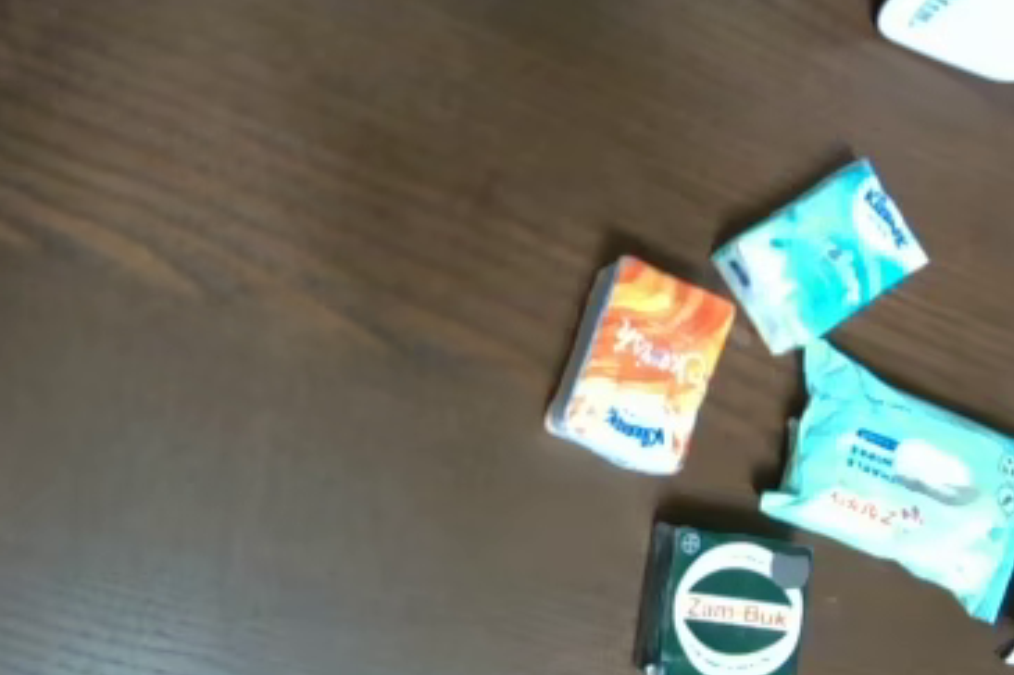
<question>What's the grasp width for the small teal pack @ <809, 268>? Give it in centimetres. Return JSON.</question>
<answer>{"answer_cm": 5.0}</answer>
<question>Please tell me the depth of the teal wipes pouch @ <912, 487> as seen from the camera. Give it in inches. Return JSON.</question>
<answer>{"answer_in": 14.6}</answer>
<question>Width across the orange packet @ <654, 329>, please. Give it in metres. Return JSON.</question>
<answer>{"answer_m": 0.055}</answer>
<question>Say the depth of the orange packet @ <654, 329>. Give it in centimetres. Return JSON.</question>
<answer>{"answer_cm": 35.1}</answer>
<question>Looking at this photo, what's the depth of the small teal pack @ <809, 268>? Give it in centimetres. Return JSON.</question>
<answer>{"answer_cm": 36.7}</answer>
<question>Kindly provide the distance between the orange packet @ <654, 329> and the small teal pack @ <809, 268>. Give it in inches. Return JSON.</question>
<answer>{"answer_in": 2.9}</answer>
